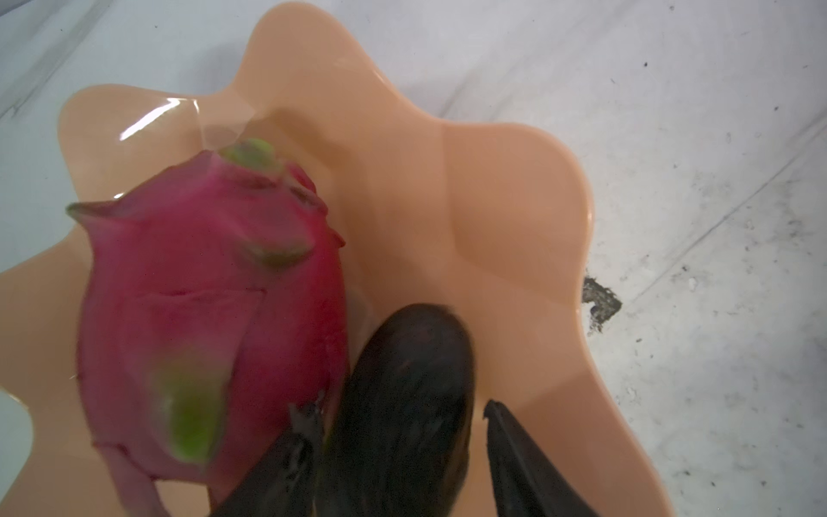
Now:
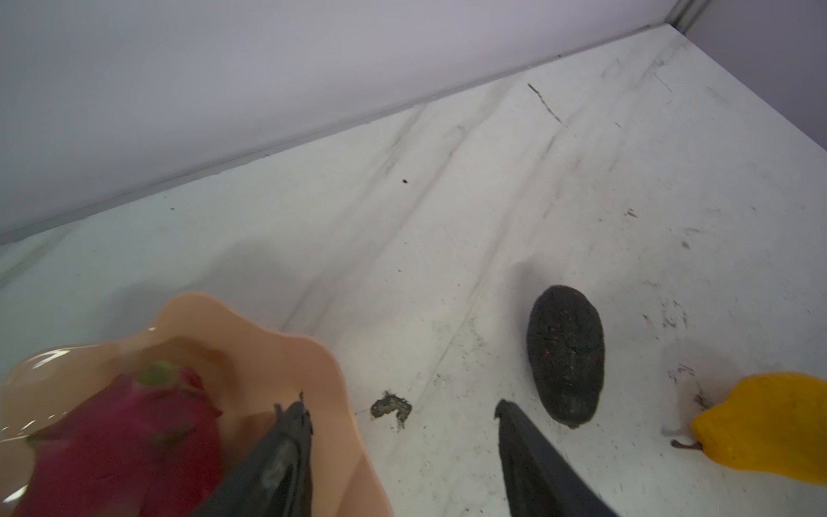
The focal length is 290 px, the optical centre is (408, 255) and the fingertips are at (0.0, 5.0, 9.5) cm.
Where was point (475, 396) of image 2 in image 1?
[753, 318]
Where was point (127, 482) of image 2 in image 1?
[213, 311]
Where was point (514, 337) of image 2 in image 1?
out of view
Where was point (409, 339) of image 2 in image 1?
[639, 197]
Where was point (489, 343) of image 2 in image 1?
[813, 234]
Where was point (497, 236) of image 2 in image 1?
out of view
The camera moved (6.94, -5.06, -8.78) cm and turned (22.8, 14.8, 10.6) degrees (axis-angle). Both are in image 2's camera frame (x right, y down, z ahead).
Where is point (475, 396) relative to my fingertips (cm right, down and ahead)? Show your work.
Match in image 1: (753, 318)
Lens distortion: small
Corrected for the turn = (753, 318) rotated by (-22.8, -14.8, -10.6) degrees = (653, 369)
Shift in x = 653 - 475 = 178 px
Pixels from centre = 653 - 408 = 245 px
Depth = (focal length * move right - pixels from centre * move ahead) / shift = (290 * 6.94 - 245 * (-8.78)) / 178 = (2012.6 - (-2151.1)) / 178 = 4163.7 / 178 = 23.4 cm
Right of the camera: about 5.4 cm
Down from the camera: about 10.7 cm
Offset = (right, down, depth) - fingertips = (5.4, 10.7, 23.4) - (0.0, 5.0, 9.5) = (5.4, 5.7, 13.9) cm
If I closed now, would that point be between the fingertips? no
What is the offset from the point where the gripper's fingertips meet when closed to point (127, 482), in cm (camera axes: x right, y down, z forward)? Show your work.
Match in image 1: (213, 311)
Lens distortion: small
Corrected for the turn = (213, 311) rotated by (-22.8, -14.8, -10.6) degrees = (37, 561)
Shift in x = 37 - 127 = -90 px
Pixels from centre = 37 - 408 = -371 px
Depth = (focal length * move right - pixels from centre * move ahead) / shift = (290 * 6.94 - (-371) * (-8.78)) / (-90) = (2012.6 - 3257.38) / (-90) = -1244.78 / (-90) = 13.8 cm
Right of the camera: about -13.4 cm
Down from the camera: about 10.2 cm
Offset = (right, down, depth) - fingertips = (-13.4, 10.2, 13.8) - (0.0, 5.0, 9.5) = (-13.4, 5.2, 4.3) cm
If I closed now, would that point be between the fingertips? no
